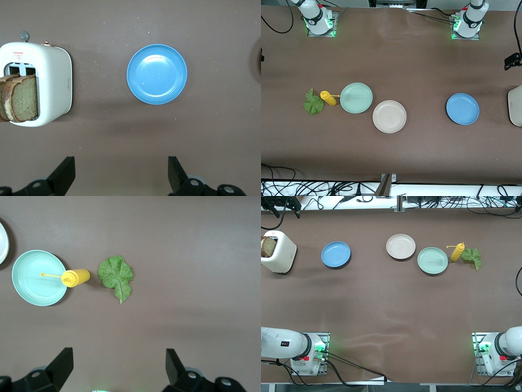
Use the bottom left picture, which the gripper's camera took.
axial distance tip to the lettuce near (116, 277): 40.8 cm
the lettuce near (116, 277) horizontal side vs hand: left
